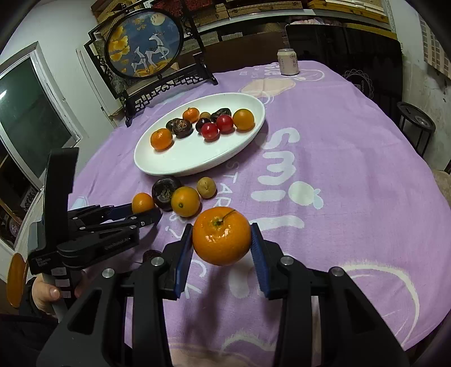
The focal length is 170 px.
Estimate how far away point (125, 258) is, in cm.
18.7
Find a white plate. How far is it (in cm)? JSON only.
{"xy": [191, 154], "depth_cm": 28.3}
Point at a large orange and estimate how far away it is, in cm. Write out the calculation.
Location: (221, 231)
Edge pixels: (221, 206), (221, 265)
Apparent span = 265 - 206 = 59 px
True span ≈ 4.0 cm
Distance from the camera = focal length × true span / apparent span = 170 × 4.0 / 59 = 11.5 cm
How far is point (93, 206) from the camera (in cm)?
19.2
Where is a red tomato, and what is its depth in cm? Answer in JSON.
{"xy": [209, 130], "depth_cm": 27.6}
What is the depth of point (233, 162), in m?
0.250
